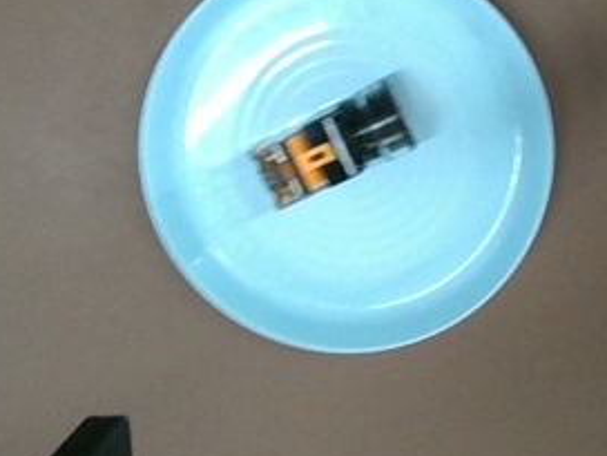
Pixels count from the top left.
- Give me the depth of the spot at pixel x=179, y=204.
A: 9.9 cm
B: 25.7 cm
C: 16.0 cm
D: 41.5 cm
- D
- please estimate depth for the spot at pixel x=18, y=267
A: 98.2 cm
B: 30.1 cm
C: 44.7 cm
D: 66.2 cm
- C
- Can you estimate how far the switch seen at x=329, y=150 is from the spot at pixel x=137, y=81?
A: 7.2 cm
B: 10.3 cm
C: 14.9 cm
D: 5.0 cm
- B
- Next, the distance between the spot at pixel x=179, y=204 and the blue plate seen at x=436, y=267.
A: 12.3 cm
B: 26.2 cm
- A
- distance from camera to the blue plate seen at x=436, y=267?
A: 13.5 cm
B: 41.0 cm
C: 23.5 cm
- B
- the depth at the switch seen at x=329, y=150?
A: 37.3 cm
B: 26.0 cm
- A
